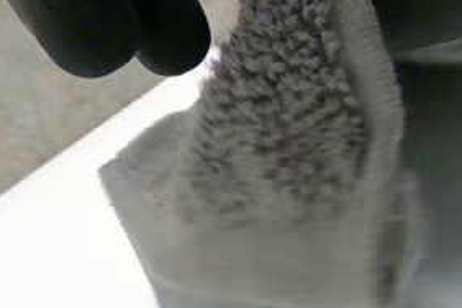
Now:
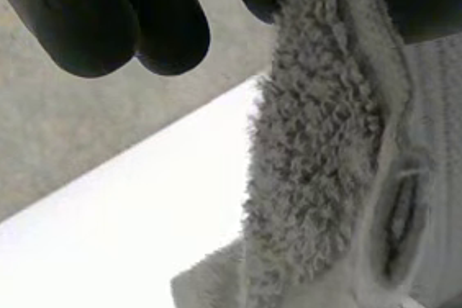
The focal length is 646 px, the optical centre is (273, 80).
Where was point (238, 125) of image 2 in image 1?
hidden
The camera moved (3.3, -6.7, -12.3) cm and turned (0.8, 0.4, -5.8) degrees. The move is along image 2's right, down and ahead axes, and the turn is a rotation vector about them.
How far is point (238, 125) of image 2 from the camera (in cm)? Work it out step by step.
Match in image 1: hidden, so can't triangulate
Estimated depth ~ 68.4 cm
